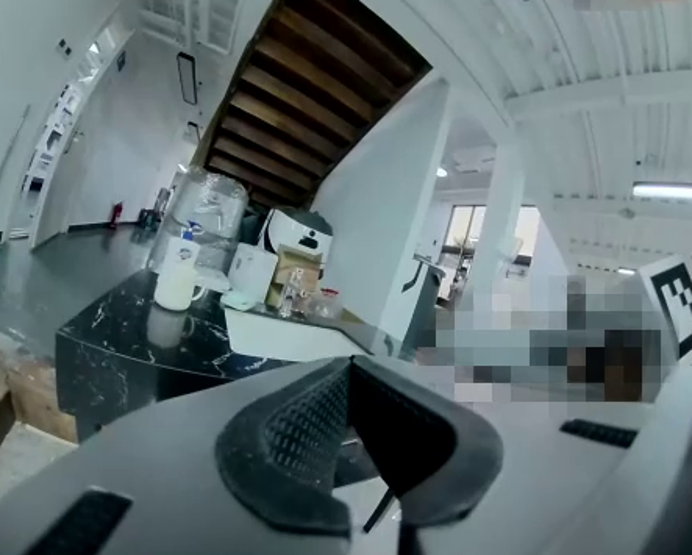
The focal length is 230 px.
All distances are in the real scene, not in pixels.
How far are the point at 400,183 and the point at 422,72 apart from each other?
94.8 centimetres

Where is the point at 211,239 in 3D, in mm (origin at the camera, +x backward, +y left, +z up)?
(-1500, 937, 244)

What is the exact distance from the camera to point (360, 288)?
1.622 metres

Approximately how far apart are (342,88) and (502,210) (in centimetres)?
169.2

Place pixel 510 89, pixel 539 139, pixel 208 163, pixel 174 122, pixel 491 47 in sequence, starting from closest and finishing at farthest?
pixel 491 47 → pixel 510 89 → pixel 539 139 → pixel 208 163 → pixel 174 122

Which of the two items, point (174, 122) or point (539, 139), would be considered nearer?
point (539, 139)

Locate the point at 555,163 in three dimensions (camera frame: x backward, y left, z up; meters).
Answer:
(-1.873, -2.320, 1.195)

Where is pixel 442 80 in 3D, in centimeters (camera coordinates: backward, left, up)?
(-140.8, -77.7, 155.3)

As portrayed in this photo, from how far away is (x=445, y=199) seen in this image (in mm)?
5981

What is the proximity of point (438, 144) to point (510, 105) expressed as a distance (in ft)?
3.008

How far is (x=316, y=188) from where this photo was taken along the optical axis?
259.9 centimetres

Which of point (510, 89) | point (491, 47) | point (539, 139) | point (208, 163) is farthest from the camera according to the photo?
point (208, 163)

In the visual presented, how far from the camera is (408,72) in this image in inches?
54.79

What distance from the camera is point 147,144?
2.598 metres

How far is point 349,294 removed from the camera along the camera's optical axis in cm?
169.9

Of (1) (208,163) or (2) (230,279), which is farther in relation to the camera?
(1) (208,163)

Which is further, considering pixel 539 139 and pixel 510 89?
pixel 539 139

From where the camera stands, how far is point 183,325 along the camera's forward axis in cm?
42.8

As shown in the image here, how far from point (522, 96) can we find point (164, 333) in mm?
2561

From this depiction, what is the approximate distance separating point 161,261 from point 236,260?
0.523m

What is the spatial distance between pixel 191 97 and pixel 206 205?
2.404 m

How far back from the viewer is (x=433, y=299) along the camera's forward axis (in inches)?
77.91

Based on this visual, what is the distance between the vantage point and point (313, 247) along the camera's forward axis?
5.924ft
